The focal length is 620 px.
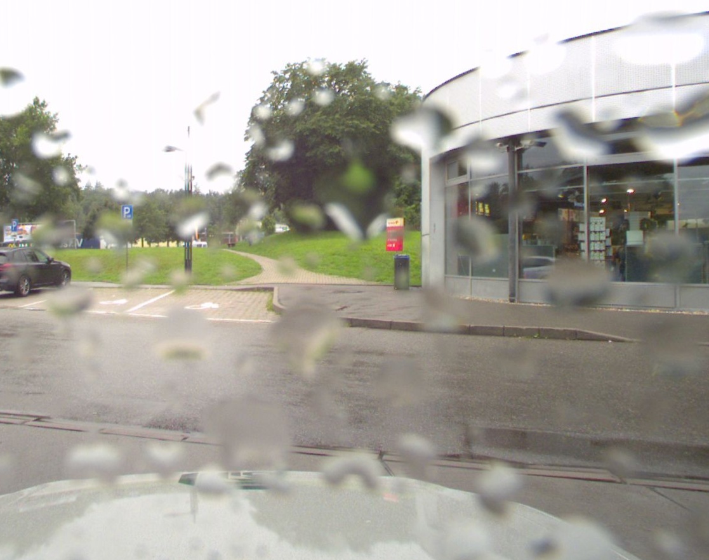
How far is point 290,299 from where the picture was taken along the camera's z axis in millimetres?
15019

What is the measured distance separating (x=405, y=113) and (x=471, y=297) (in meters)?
30.9

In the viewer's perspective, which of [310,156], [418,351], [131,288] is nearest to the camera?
[418,351]

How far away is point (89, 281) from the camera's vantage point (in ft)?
78.7

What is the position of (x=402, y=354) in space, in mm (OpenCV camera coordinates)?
(551, 980, 8676)

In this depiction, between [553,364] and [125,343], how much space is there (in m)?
5.99

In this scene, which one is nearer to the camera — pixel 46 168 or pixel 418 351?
pixel 418 351

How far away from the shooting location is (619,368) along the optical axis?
26.5ft

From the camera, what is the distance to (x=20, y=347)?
8.53m

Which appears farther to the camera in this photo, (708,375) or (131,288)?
(131,288)

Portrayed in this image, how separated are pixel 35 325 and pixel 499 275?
35.0ft

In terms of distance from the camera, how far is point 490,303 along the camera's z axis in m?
14.2

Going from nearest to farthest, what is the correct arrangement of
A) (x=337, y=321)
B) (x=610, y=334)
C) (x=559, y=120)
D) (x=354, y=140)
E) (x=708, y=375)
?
1. (x=708, y=375)
2. (x=610, y=334)
3. (x=337, y=321)
4. (x=559, y=120)
5. (x=354, y=140)

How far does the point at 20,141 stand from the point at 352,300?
41.2m

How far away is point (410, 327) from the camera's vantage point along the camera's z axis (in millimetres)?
11020

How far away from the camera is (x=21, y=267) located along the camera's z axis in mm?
18166

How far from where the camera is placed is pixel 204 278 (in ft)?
76.5

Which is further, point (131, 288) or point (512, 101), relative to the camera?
point (131, 288)

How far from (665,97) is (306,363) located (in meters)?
9.10

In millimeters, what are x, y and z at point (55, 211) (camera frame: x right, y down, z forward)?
(-28019, -6217, 53163)

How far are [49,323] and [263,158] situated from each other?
34.9m

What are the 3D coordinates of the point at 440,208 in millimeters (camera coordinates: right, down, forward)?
(2172, -1945, 17645)

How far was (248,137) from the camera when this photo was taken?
45100 mm
